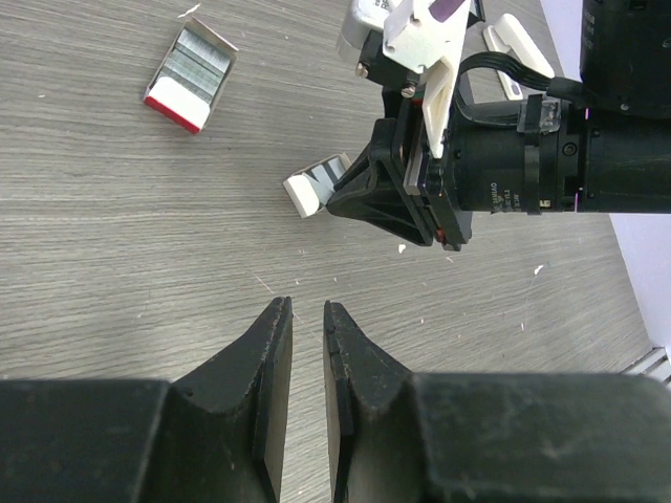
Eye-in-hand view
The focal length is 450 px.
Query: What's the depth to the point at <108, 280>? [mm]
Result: 229 mm
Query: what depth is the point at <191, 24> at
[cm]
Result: 28.8 cm
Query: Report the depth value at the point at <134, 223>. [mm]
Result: 246 mm
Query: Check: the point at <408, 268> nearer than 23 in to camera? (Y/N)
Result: Y
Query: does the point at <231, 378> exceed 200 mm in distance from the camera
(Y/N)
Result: N
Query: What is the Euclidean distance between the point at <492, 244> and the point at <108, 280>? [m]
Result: 0.378 m
